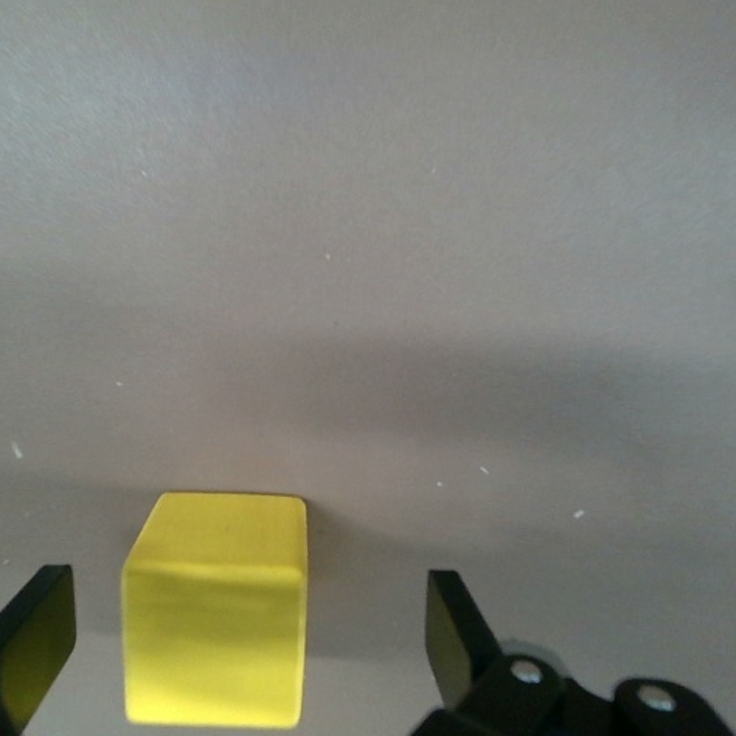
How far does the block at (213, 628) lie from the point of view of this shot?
~162 mm
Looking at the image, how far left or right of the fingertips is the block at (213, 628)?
12 mm left
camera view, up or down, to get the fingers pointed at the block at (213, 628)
down
